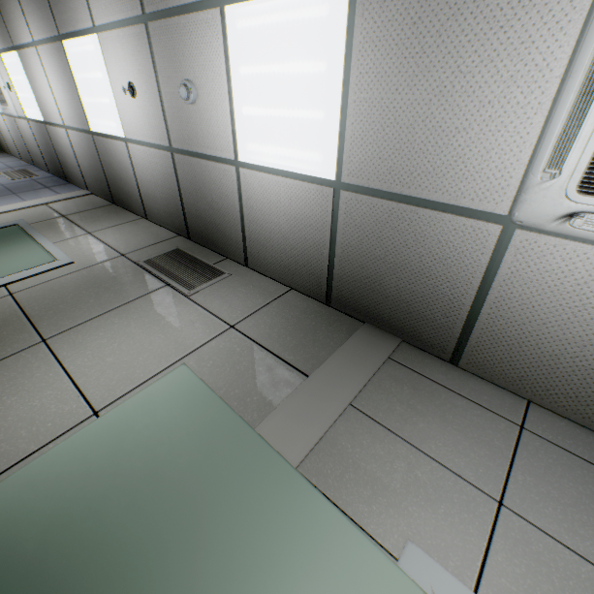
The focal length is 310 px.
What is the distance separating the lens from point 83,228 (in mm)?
3958

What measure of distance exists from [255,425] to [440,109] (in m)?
1.86

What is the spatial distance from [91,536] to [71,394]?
1.01m

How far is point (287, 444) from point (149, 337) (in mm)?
1322

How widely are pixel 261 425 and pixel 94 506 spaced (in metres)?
0.77

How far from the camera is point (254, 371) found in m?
2.02

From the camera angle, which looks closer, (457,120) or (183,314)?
(457,120)

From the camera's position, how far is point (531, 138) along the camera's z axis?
1.32m

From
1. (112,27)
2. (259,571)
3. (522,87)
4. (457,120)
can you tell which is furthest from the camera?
(112,27)

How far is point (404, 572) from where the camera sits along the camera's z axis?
1.12 m

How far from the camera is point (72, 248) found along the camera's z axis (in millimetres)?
3475

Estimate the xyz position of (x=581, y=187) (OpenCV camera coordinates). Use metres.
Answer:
(1.14, -0.44, 1.25)

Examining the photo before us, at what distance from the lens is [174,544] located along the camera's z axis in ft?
3.69

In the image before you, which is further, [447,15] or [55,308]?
[55,308]

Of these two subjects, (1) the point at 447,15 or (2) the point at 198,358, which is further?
(2) the point at 198,358

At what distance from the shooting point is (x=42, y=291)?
277 cm

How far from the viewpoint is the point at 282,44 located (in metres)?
1.84

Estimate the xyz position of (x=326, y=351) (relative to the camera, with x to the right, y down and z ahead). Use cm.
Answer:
(20, 38, 218)

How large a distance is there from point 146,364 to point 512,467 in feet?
7.05

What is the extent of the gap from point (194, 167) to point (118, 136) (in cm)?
153

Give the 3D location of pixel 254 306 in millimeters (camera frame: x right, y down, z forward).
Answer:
(-361, 80, 2601)

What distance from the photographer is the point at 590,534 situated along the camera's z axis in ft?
4.35

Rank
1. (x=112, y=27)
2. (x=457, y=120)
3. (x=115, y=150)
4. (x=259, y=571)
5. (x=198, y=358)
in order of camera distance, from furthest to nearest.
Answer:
(x=115, y=150) → (x=112, y=27) → (x=198, y=358) → (x=457, y=120) → (x=259, y=571)
